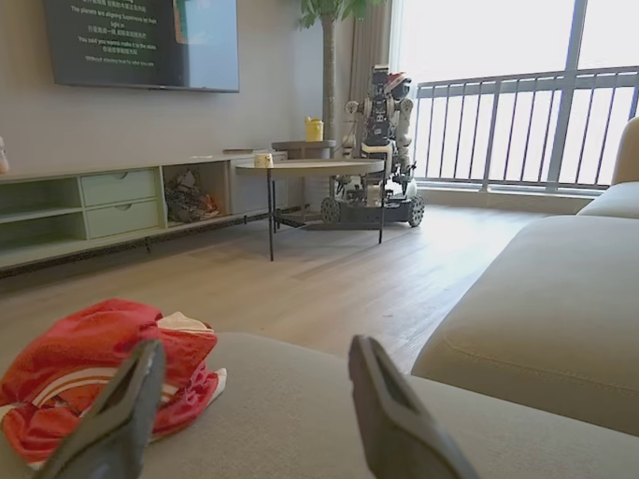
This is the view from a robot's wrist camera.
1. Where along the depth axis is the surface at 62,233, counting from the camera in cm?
204 centimeters.
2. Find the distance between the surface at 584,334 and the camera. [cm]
64 centimeters.
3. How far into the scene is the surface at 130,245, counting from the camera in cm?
249 centimeters.
